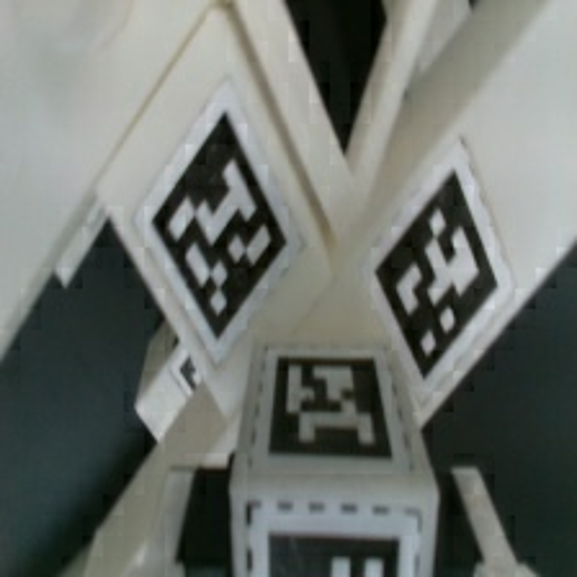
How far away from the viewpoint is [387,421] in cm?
6.8

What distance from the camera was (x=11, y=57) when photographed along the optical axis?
2.97 inches

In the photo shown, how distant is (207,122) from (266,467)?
4.1 cm

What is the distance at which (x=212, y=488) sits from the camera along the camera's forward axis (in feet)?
0.238

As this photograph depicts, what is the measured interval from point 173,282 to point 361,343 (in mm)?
42

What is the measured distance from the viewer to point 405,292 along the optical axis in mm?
90

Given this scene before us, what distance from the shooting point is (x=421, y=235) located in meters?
0.088

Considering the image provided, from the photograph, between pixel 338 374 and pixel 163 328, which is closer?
pixel 338 374

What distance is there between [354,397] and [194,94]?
0.146ft

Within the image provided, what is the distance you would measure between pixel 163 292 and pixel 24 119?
0.031 m

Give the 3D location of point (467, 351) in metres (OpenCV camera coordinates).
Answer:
(0.040, 0.009, 0.094)

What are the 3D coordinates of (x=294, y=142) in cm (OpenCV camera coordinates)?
(0.1, -1.8, 9.1)

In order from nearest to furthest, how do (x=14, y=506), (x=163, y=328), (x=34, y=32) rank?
(x=34, y=32) < (x=163, y=328) < (x=14, y=506)

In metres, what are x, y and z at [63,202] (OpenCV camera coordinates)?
(-0.046, -0.009, 0.082)

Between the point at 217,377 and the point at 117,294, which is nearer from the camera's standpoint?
the point at 217,377

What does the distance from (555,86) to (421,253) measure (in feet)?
0.106

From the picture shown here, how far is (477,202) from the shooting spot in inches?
3.43

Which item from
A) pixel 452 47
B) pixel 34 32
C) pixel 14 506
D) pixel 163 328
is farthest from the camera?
pixel 14 506

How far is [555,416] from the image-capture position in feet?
0.695

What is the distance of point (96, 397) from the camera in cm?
20.0

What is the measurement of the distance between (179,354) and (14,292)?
0.082 metres

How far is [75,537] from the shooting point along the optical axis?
21.6 centimetres

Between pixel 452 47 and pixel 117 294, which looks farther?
pixel 117 294
